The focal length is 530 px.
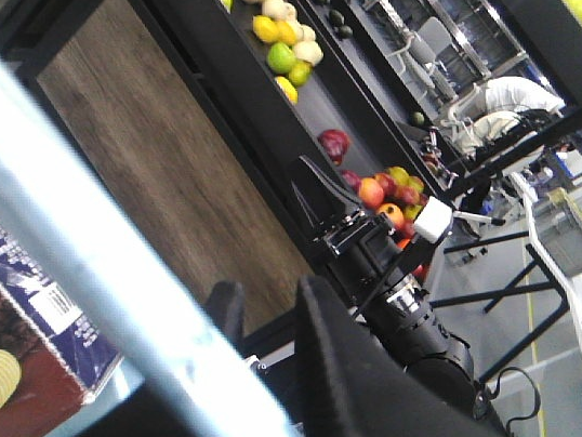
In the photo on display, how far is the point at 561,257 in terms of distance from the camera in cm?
300.1

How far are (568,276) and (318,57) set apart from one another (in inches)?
83.49

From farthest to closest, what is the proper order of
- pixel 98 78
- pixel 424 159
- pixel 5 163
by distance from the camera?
pixel 424 159
pixel 98 78
pixel 5 163

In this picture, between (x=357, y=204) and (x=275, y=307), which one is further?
(x=275, y=307)

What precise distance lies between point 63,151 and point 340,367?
0.051m

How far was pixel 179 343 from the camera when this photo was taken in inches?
3.33

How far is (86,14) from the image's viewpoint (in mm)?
1379

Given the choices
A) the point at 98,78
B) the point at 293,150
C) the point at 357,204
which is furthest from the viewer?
the point at 98,78

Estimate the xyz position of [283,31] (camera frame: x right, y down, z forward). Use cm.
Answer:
(-2.0, -54.5, 152.9)

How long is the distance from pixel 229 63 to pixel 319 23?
74.8 cm

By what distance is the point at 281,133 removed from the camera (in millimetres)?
1222

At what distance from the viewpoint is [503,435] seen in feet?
1.671

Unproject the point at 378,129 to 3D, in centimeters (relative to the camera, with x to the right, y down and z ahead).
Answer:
(28.1, -29.0, 172.8)

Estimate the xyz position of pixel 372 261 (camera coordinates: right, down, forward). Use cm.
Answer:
(7.4, 3.9, 49.5)

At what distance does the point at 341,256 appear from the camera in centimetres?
49.0

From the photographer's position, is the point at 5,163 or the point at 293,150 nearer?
the point at 5,163

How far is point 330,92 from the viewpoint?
1743 millimetres

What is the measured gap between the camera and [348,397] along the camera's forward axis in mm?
74

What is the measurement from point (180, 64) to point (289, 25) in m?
0.430

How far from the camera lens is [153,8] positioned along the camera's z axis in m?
1.314

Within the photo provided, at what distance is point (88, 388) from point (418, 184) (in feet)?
5.155

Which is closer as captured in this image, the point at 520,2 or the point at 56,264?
the point at 56,264

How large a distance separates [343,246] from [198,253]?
1000 mm
